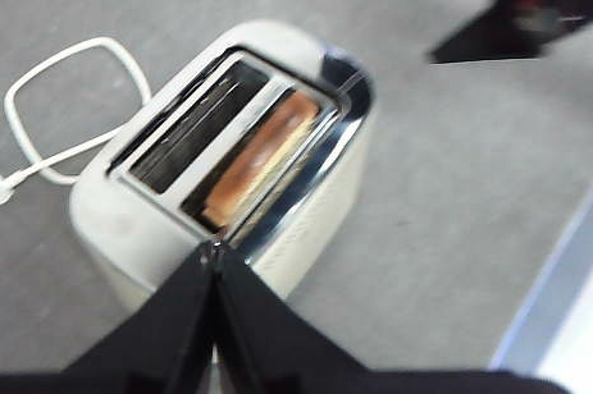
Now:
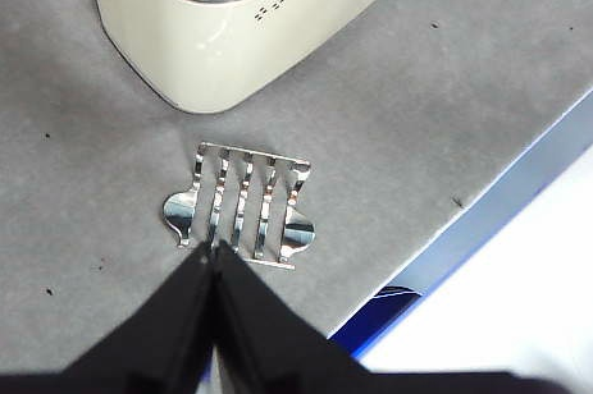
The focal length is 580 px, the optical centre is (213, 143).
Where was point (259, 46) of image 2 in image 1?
hidden
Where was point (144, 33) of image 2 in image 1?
hidden
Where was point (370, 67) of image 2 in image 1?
[357, 276]
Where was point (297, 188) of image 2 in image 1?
out of view
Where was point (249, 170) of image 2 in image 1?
out of view
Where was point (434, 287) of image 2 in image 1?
out of view
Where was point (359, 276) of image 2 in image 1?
out of view
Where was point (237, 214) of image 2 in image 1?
out of view
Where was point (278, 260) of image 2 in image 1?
out of view
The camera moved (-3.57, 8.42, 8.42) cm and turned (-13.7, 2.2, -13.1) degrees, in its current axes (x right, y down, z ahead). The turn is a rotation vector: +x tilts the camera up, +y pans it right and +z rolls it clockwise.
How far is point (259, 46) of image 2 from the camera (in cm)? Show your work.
Match in image 1: hidden, so can't triangulate
Depth: about 39.0 cm
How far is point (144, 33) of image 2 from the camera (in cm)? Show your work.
Match in image 1: hidden, so can't triangulate
Depth: about 39.3 cm
